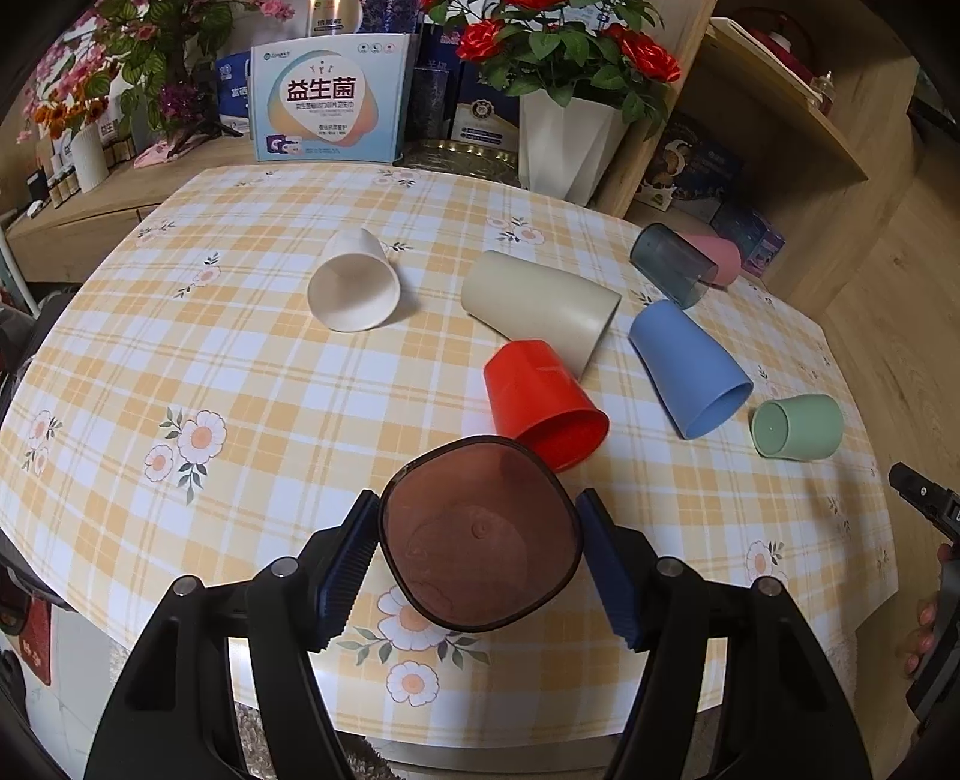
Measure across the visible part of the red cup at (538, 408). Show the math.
Actual size: about 8.6 cm
Edges: (495, 353), (581, 461)
Size in pixels = sqrt((581 - 495)^2 + (461 - 353)^2) = 138 px
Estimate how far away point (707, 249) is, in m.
0.392
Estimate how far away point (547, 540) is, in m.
0.099
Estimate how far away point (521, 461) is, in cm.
11.7
